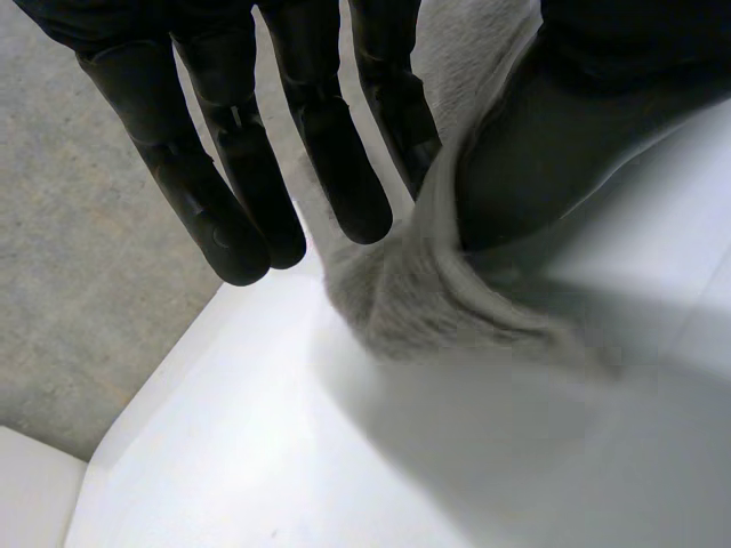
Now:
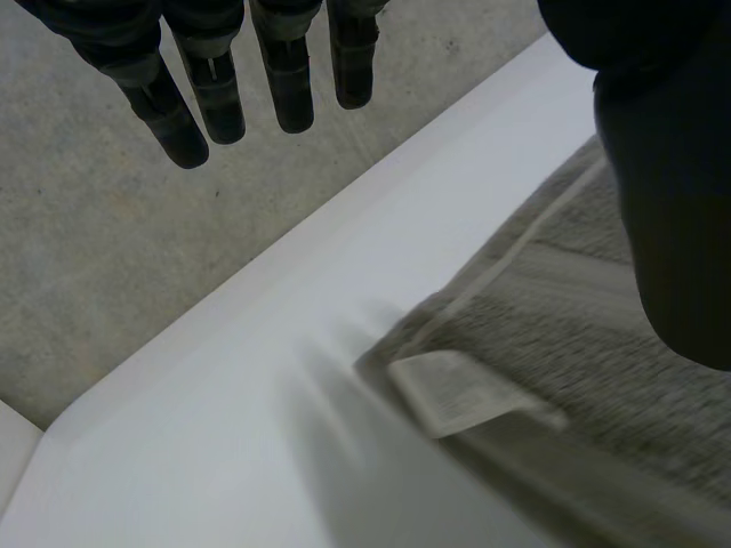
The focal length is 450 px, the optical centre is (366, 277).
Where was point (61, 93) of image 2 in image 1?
[12, 115]
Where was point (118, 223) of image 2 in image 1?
[107, 238]
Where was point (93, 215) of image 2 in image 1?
[79, 236]
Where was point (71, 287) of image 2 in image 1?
[77, 314]
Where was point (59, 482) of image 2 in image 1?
[108, 506]
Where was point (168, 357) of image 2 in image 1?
[189, 361]
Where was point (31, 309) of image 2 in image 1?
[43, 345]
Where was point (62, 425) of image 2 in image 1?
[102, 452]
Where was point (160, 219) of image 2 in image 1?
[149, 225]
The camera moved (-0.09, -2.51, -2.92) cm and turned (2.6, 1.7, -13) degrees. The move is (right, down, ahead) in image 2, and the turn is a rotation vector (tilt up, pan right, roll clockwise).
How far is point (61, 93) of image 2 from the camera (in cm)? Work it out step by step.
Same point in image 1: (12, 115)
Lens distortion: small
With the camera's turn undone = (12, 115) rotated by (-2.6, -1.7, 13) degrees = (41, 58)
Shift in y = 58 - 93 = -35 px
Pixels from centre = 58 - 277 = -219 px
Depth = (focal length × move down - pixels from centre × move ahead) / shift = (450 × (-2.51) - (-219) × (-2.92)) / (-35) = (-1129.5 - 639.48) / (-35) = -1768.98 / (-35) = 50.5 cm
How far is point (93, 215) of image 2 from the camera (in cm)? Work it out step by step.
Same point in image 1: (79, 236)
Lens distortion: small
With the camera's turn undone = (79, 236) rotated by (-2.6, -1.7, 13) degrees = (77, 190)
Shift in y = 190 - 215 = -25 px
Pixels from centre = 190 - 277 = -87 px
Depth = (focal length × move down - pixels from centre × move ahead) / shift = (450 × (-2.51) - (-87) × (-2.92)) / (-25) = (-1129.5 - 254.04) / (-25) = -1383.54 / (-25) = 55.3 cm
